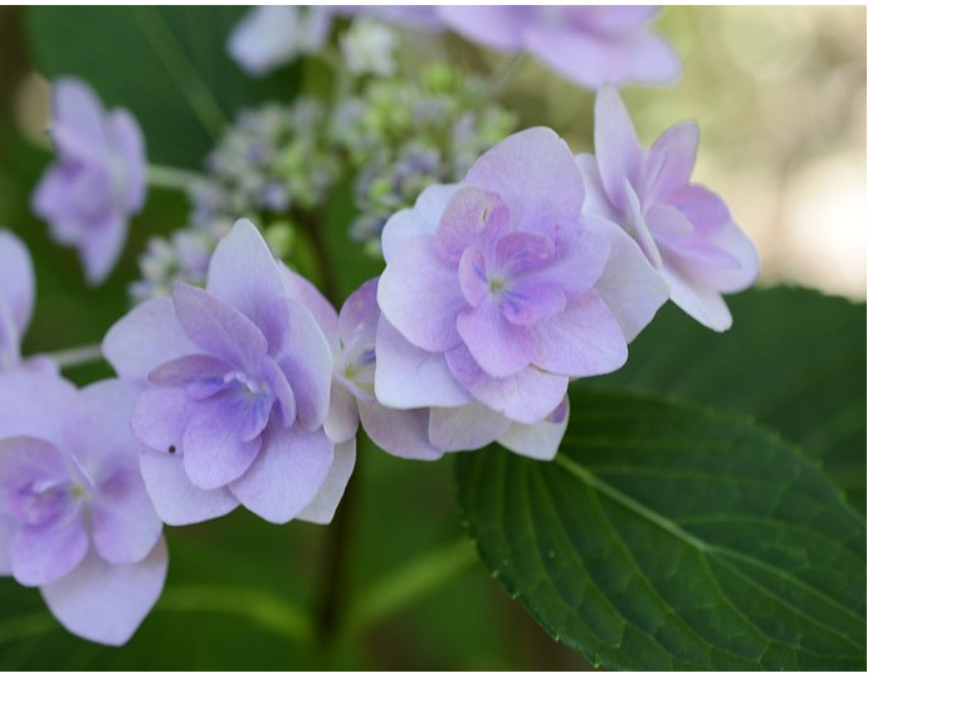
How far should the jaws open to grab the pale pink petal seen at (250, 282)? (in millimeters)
18 millimeters

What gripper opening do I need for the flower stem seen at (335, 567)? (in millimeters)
4 millimeters

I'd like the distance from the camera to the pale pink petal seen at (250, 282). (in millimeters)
257 millimeters

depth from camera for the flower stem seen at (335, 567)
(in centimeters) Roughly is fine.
36 centimeters

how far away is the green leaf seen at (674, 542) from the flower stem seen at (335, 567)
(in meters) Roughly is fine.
0.10 meters

